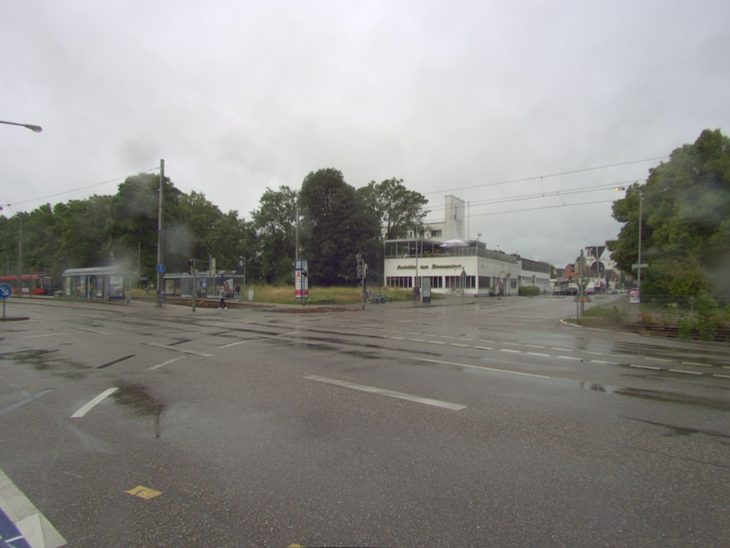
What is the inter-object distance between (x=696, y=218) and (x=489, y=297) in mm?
23397

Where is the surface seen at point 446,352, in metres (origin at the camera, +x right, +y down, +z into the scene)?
(1.93, 1.82, 10.99)

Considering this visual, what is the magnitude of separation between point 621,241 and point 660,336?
37829 millimetres

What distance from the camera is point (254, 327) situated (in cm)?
1710

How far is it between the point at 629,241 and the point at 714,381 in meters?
39.2

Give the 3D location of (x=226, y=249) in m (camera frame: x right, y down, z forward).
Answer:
(-23.07, -4.02, 74.81)

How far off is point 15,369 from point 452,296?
52.0 m

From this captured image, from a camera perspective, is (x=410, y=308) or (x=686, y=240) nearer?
(x=410, y=308)

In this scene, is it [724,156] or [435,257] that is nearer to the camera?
[724,156]

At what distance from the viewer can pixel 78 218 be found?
7380cm

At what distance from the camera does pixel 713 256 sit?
41.9m

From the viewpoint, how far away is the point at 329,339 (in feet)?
44.4

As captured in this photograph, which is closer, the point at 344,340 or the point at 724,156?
the point at 344,340

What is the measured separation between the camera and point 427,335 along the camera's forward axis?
15.1 meters

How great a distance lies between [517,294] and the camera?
72571mm

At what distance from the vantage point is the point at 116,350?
9.92 m

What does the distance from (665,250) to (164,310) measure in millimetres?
46050

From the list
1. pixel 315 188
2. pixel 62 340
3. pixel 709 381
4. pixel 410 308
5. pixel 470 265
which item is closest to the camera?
pixel 62 340

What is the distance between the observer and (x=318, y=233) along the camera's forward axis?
66.1 meters

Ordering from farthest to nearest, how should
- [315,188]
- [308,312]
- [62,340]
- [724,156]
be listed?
[315,188] → [724,156] → [308,312] → [62,340]

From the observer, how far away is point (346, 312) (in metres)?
30.8

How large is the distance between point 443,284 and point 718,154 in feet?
97.6

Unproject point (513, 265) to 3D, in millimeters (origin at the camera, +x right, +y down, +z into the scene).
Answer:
(22703, -1240, 71216)
